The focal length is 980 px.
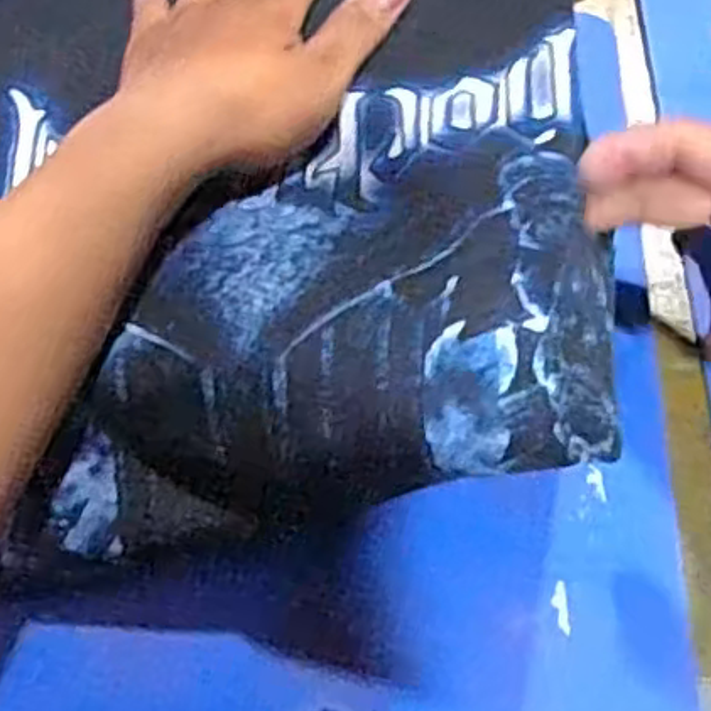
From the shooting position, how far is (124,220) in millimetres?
290

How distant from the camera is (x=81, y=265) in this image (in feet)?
0.930

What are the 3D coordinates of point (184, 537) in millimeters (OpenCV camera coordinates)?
(-52, 53, 318)

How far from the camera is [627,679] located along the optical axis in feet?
1.053

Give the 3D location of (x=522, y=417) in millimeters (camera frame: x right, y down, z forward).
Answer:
(42, 14, 251)

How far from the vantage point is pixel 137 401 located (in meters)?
0.309

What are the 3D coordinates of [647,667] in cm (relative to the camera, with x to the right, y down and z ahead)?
(8.9, 9.2, 32.1)

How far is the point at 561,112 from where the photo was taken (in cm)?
29.7

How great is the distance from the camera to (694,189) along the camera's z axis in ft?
0.938

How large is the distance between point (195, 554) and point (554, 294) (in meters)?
0.141

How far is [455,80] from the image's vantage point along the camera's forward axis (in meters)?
0.318

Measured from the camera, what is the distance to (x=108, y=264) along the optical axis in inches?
11.42

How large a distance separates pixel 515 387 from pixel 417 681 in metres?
0.118

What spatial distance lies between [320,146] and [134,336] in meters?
0.090

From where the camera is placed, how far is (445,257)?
0.284 metres
